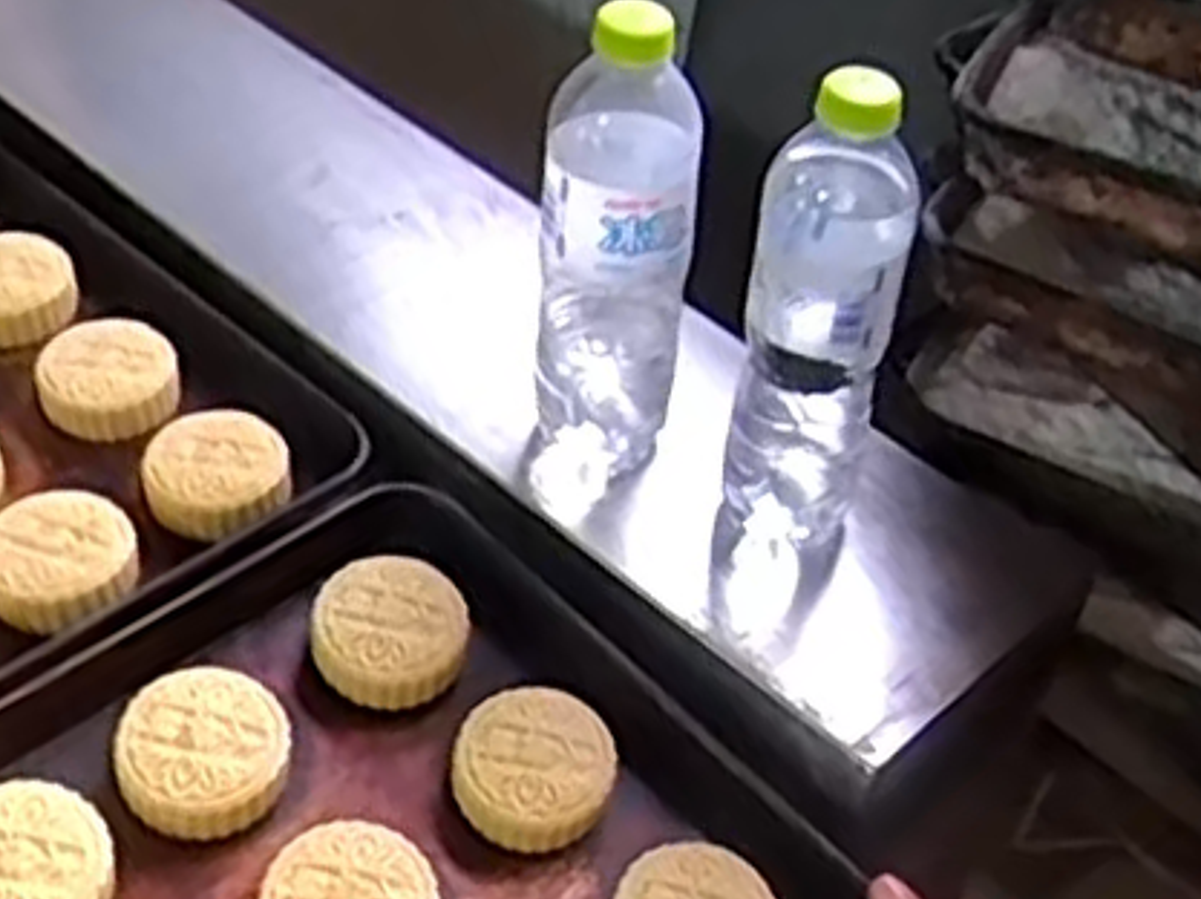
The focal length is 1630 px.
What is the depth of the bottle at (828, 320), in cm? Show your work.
Edges: (875, 66), (759, 648)
True size ≈ 25.3 cm
Apparent size = sqrt((875 - 759)^2 + (648 - 66)^2) = 593 px
Distance from the camera = focal length * true size / apparent size = 1630 * 25.3 / 593 = 69.5 cm
